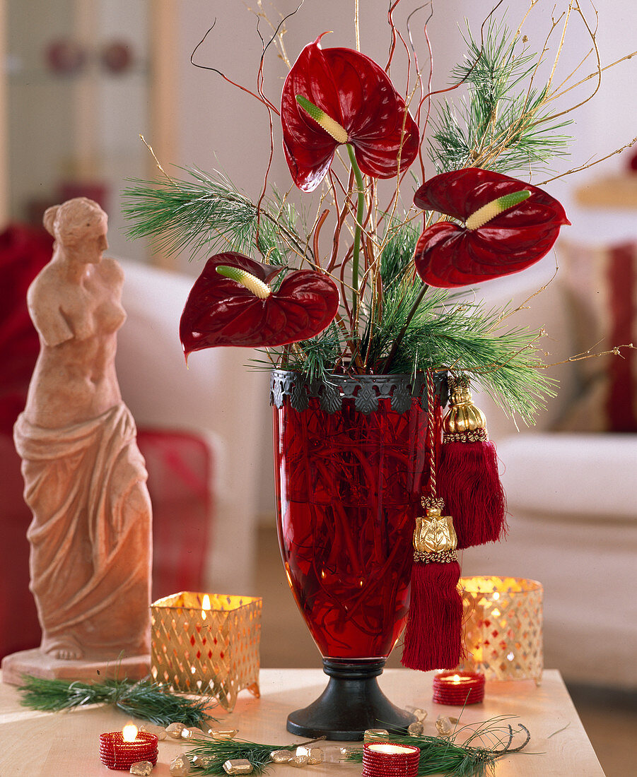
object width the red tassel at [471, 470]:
4.7 centimetres.
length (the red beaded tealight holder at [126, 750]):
4.3 centimetres.
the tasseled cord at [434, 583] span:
22.5 centimetres.
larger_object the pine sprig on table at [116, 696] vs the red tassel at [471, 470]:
The pine sprig on table.
